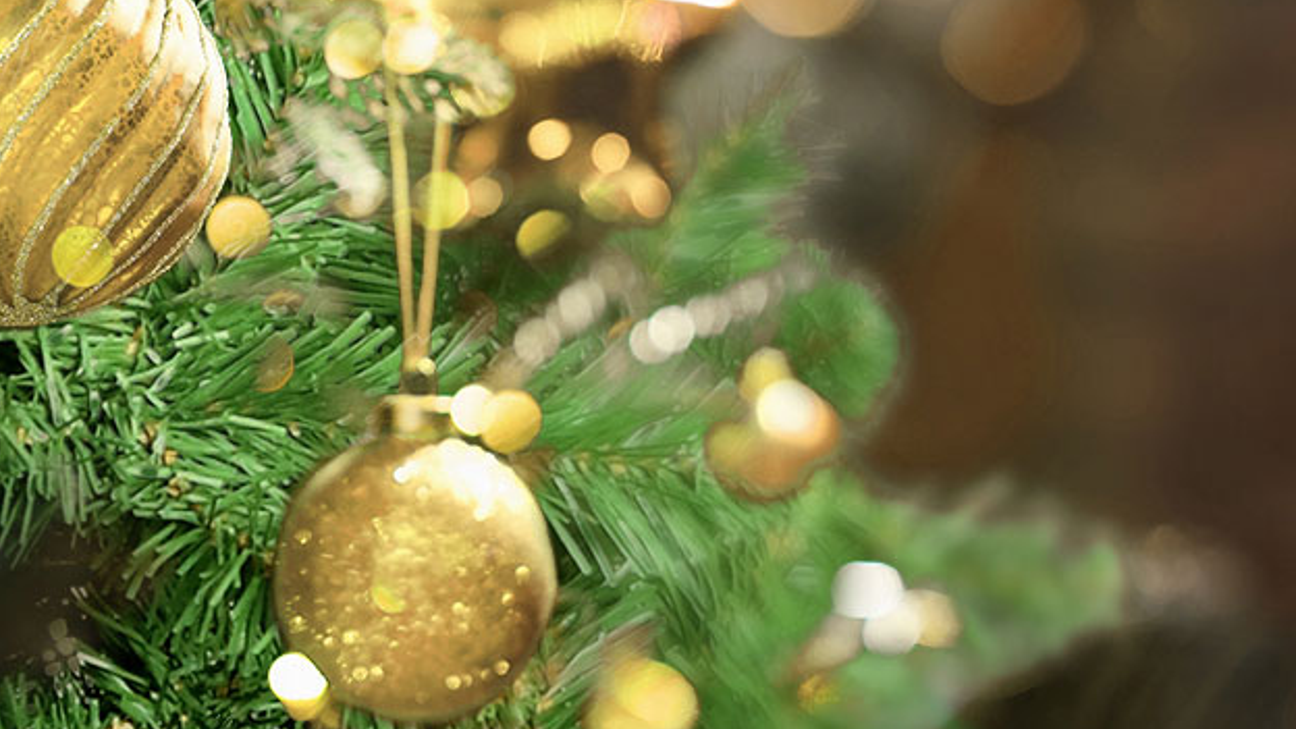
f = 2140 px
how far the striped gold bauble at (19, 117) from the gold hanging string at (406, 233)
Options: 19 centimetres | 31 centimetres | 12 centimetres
12 centimetres
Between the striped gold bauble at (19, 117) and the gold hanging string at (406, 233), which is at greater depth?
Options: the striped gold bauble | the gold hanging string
the gold hanging string
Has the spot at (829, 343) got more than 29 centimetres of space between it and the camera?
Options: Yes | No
Yes
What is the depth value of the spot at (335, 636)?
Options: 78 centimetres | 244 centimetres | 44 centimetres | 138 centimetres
44 centimetres
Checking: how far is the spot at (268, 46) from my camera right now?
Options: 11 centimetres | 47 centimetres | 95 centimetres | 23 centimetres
47 centimetres
